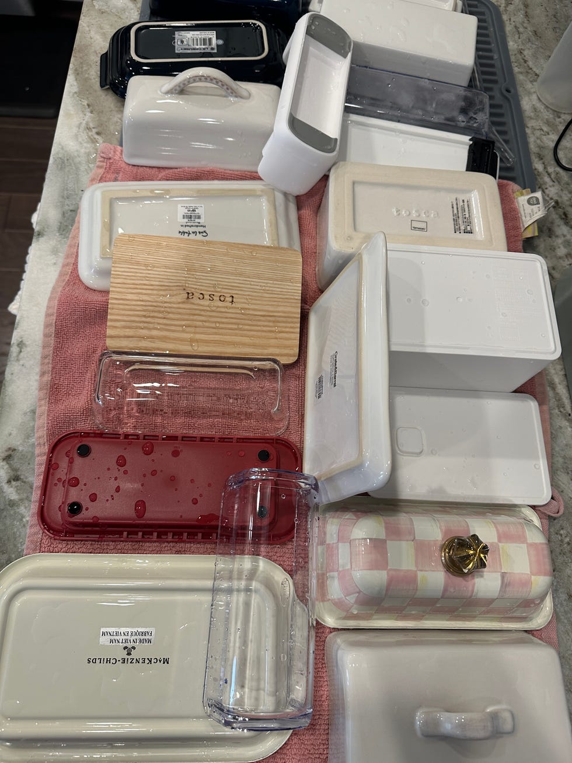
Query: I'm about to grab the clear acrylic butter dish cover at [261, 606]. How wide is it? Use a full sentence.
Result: The real-world width of the clear acrylic butter dish cover at [261, 606] is close to 7.2 centimeters.
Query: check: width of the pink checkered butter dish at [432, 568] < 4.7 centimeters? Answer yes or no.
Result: No
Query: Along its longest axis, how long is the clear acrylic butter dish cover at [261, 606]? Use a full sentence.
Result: At full length, the clear acrylic butter dish cover at [261, 606] measures close to 18.8 centimeters.
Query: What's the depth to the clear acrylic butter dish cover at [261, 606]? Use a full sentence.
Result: The distance between the lens and the clear acrylic butter dish cover at [261, 606] is 52.6 centimeters.
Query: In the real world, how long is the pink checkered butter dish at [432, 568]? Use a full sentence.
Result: The actual length of the pink checkered butter dish at [432, 568] is close to 16.7 centimeters.
